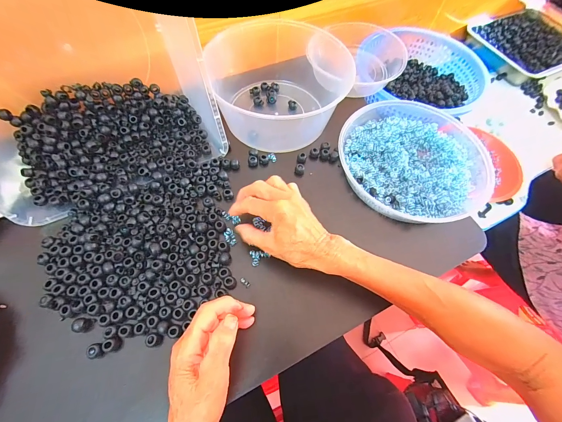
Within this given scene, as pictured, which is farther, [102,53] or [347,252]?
[102,53]

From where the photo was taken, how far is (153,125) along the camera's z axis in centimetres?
41.9

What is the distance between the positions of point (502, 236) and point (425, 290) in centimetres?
53.8

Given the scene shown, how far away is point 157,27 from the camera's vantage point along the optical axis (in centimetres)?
36.6

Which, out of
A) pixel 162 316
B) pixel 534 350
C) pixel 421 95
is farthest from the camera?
pixel 421 95

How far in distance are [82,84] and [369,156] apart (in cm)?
44.9

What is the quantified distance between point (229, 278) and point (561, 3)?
1233mm

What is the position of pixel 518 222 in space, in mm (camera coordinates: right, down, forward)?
(571, 28, 606)

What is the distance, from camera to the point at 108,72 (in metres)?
0.378

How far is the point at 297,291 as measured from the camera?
1.141 ft

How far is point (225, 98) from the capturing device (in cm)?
46.3

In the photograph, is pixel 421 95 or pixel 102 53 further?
pixel 421 95

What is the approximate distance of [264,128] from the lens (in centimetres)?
43.0

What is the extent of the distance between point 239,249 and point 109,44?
0.346 metres

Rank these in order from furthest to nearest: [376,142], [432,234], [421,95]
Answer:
[421,95]
[376,142]
[432,234]

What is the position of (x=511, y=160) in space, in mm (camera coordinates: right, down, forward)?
(484, -107, 529)

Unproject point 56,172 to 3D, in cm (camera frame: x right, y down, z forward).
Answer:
(-32.3, -5.6, 36.3)

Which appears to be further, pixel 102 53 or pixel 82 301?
pixel 102 53

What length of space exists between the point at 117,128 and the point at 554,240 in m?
0.915

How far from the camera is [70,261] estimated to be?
0.323 m

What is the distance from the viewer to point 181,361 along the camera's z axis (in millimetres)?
232

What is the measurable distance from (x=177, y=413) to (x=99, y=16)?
0.476m

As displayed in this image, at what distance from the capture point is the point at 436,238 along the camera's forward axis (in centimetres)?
37.6
